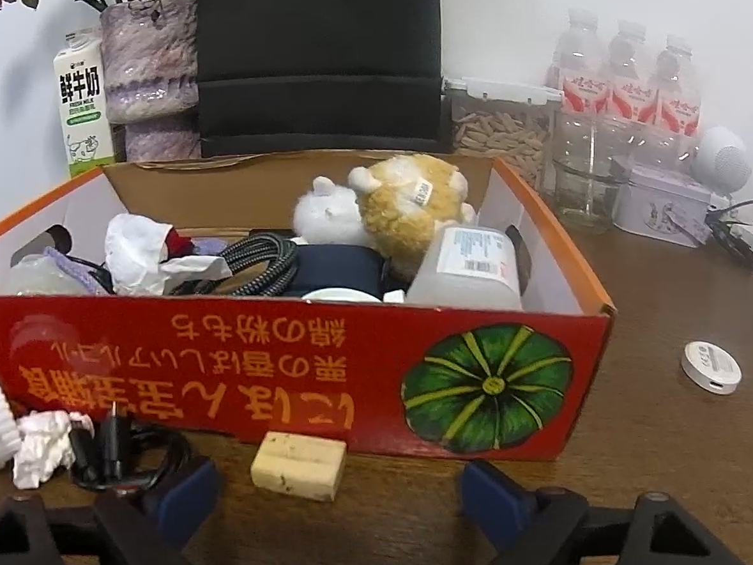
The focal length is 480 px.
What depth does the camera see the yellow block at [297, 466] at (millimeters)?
It's 169mm away.

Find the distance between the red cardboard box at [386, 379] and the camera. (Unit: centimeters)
I'd estimate 16.1cm.

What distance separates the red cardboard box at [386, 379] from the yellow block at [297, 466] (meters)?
I'd say 0.045m.

